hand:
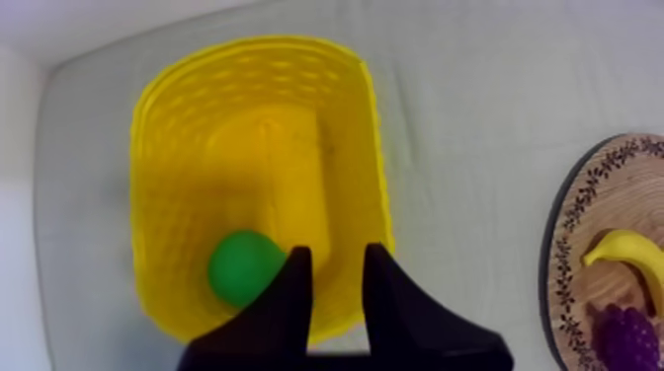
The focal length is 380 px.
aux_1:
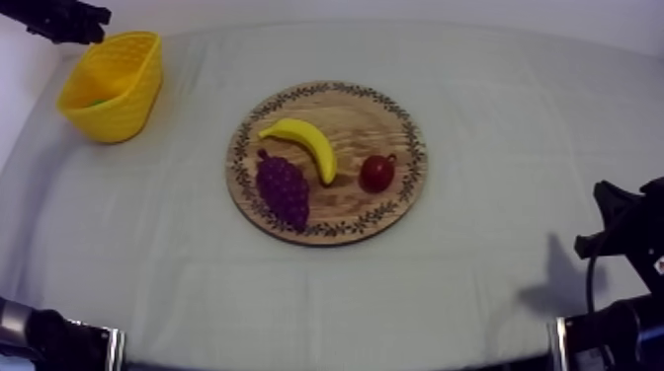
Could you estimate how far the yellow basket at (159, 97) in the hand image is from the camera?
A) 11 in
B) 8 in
A
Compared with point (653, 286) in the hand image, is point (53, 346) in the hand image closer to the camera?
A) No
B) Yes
A
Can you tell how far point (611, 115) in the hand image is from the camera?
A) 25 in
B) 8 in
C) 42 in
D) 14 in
D
